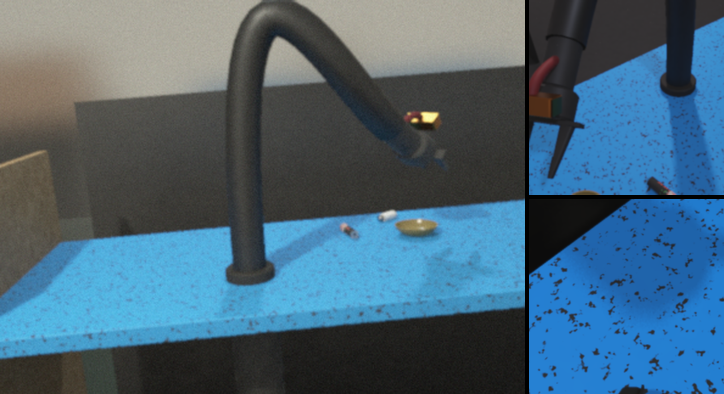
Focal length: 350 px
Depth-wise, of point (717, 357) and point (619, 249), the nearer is point (717, 357).
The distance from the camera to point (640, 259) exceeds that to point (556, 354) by 4 centimetres.
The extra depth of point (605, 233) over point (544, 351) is 7 centimetres.
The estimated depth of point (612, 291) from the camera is 30 centimetres.
